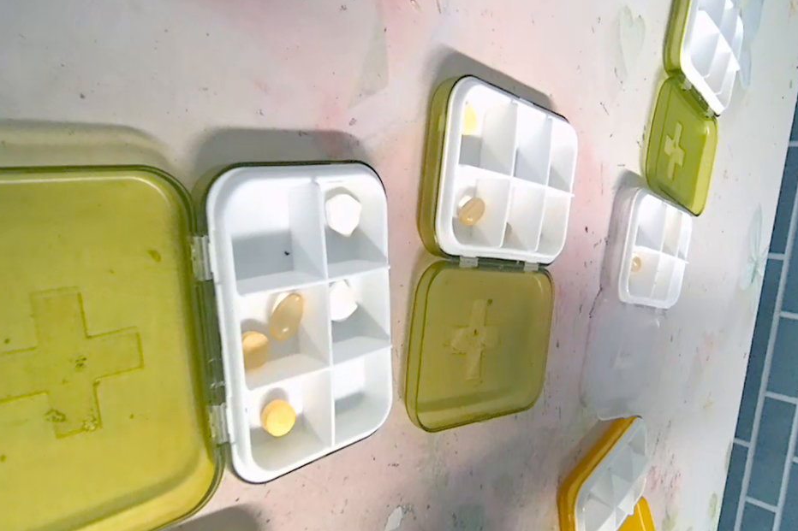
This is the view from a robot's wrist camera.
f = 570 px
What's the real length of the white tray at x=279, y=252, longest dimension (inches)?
3.7 inches.

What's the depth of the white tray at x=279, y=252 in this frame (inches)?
7.0 inches.

